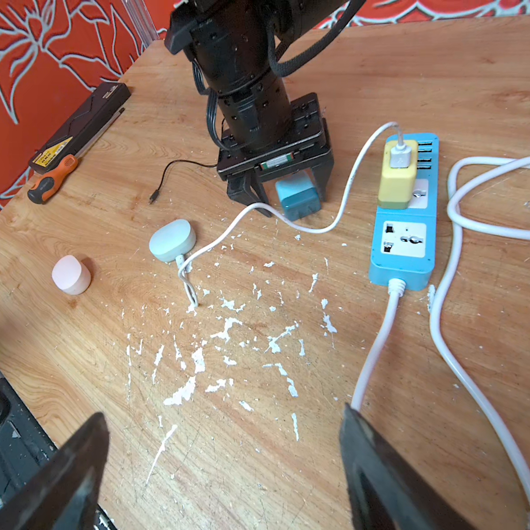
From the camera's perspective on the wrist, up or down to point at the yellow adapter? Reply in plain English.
Up, as the camera sees it.
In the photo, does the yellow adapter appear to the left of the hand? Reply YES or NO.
NO
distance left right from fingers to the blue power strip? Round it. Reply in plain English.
Should be 16 cm right.
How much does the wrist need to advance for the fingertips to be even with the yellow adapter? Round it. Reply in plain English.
Looks like 19 cm.
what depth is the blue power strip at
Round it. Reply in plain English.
Approximately 27 cm.
